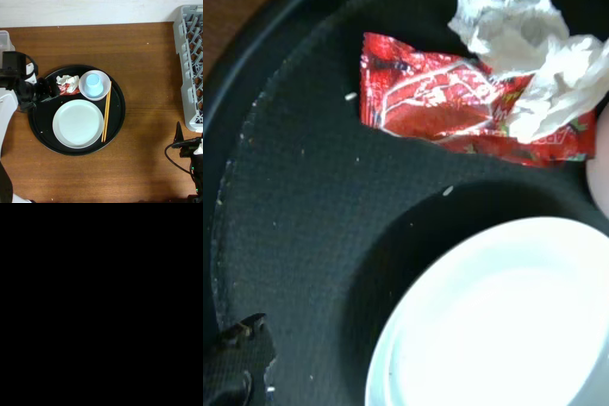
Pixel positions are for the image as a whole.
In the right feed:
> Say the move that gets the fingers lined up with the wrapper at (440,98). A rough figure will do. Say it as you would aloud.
Left: one centimetre, up: three centimetres
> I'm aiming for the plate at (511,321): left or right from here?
Right
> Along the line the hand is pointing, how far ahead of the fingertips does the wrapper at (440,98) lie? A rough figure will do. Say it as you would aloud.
Twelve centimetres
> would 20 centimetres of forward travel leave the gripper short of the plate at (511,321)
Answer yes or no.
No
